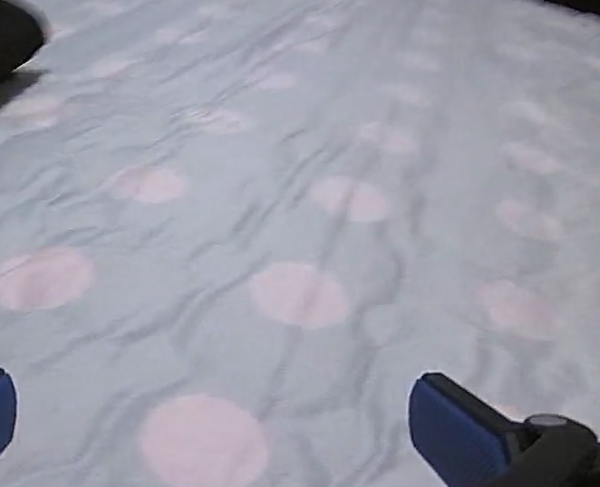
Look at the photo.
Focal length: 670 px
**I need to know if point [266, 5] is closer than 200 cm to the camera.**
Yes

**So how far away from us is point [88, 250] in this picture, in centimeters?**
48.9 cm

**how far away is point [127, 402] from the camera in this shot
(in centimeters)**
38.3 cm

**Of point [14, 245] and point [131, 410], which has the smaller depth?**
Point [131, 410]

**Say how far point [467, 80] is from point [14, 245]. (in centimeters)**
68.3 cm

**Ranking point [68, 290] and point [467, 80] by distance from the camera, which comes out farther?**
Point [467, 80]

